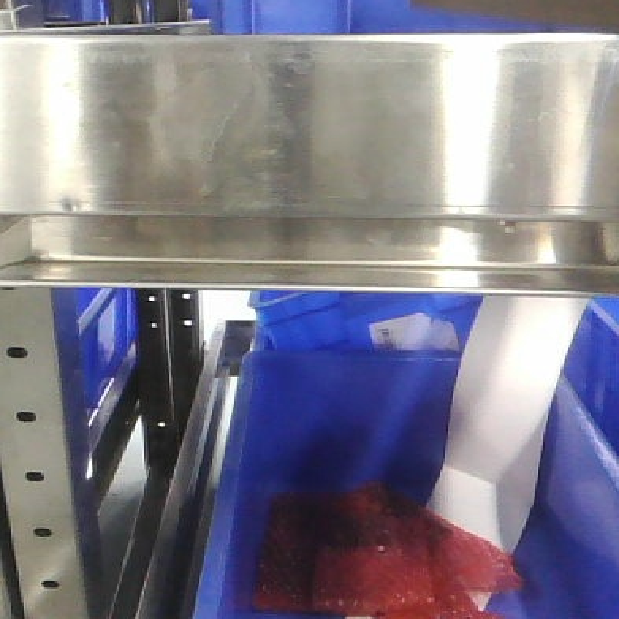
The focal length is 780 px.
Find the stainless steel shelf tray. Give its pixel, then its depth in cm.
(494, 163), 29.3 cm
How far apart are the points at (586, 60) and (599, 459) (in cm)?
54.1
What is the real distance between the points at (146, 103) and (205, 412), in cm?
87.7
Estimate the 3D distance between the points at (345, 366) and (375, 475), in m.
0.141
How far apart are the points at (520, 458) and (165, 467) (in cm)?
65.0
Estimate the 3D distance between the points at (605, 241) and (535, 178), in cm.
5.9
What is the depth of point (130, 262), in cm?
34.3
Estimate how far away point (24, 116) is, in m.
0.299
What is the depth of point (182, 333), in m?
1.286
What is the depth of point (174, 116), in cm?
29.7
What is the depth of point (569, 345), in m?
0.834
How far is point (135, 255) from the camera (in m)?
0.343
